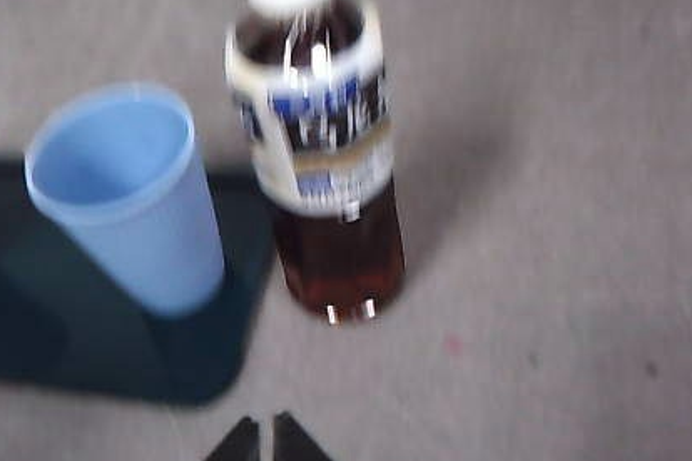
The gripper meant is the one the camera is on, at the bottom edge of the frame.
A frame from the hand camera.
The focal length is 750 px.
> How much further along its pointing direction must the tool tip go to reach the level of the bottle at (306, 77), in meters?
Around 0.172 m to go.
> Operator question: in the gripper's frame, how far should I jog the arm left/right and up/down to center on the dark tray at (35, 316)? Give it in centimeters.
You'd move 13.1 cm to the left and 11.6 cm down.
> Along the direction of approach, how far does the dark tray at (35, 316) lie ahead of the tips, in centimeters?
About 29.1 cm, forward only.
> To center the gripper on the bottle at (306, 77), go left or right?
The bottle at (306, 77)? right.
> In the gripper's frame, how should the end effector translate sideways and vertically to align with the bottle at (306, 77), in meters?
To center the bottle at (306, 77) on the tool axis, the gripper moves 0.015 m to the right and 0.035 m up.
